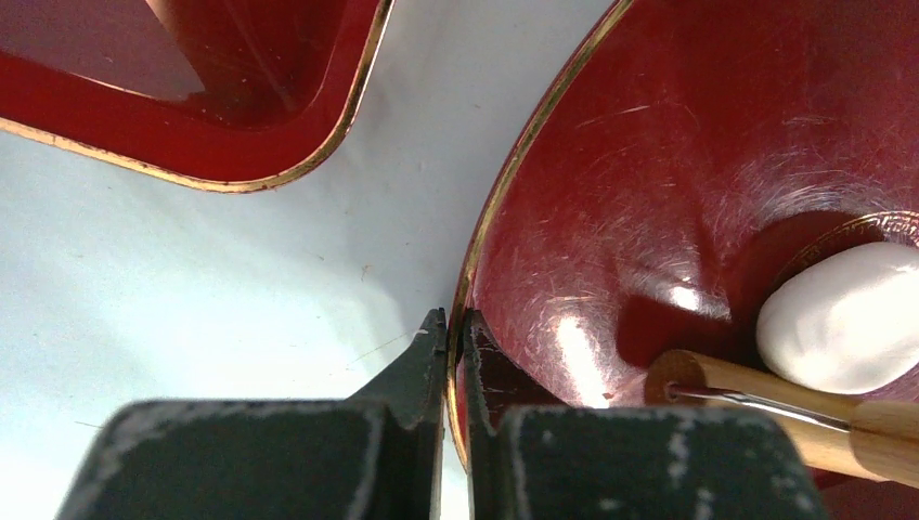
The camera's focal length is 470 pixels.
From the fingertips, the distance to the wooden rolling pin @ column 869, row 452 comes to 124 mm.
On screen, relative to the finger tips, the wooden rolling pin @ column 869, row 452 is lower.
